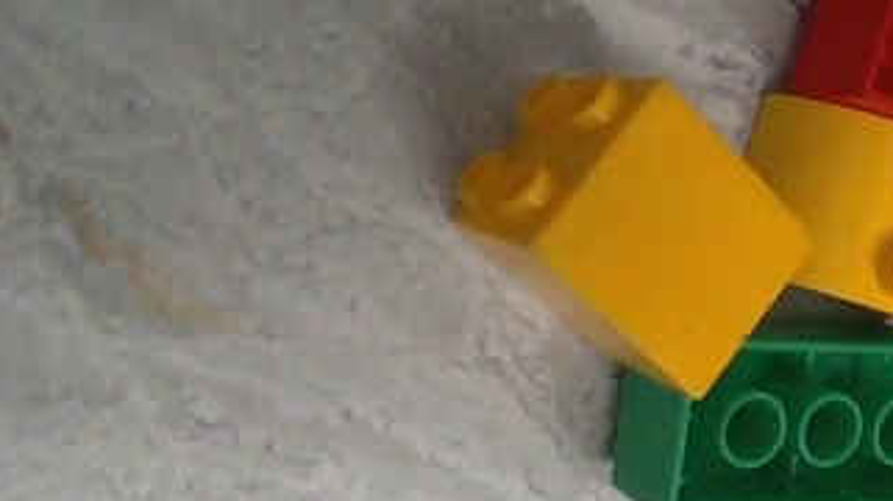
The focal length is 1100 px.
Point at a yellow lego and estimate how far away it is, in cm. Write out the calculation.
Pixel: (621, 204)
Edges: (521, 122), (756, 318)
Apparent size = √((756 − 521)² + (318 − 122)²) = 306 px
Real size ≈ 4.7 cm
Distance = focal length × real size ÷ apparent size = 1100 × 4.7 ÷ 306 = 16.9 cm
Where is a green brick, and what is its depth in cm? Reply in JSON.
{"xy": [830, 418], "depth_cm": 19.1}
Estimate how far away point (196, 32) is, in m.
0.164
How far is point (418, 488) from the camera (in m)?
0.188
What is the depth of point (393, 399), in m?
0.184
